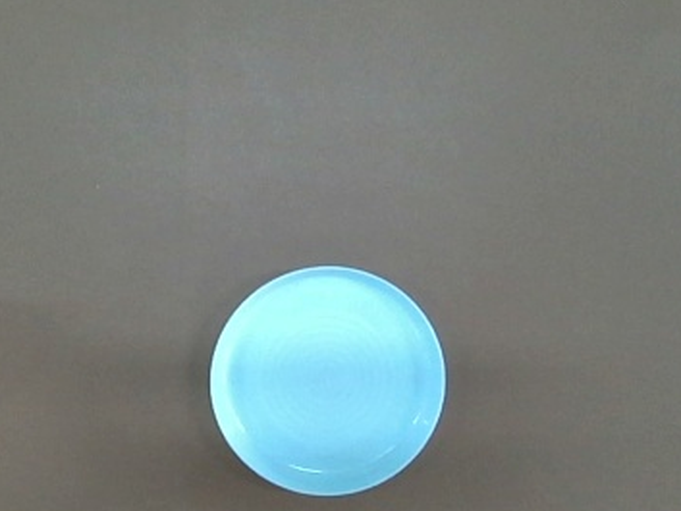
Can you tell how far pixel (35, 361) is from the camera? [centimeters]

about 58.0 cm

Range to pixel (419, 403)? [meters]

about 0.596 m

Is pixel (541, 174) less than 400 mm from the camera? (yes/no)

no

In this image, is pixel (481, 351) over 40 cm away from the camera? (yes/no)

yes

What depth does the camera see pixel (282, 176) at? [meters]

about 0.589 m

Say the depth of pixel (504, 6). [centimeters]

about 59.7 cm

